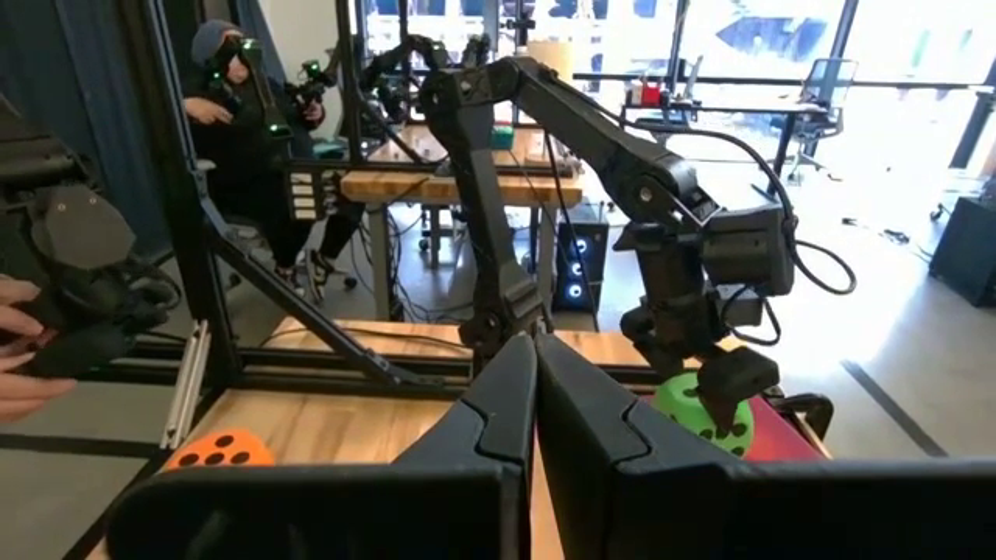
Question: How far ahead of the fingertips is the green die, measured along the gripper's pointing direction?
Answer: Roughly 31.8 centimeters

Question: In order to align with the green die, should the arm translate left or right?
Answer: Right

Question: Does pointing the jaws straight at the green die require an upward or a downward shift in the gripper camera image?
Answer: Down

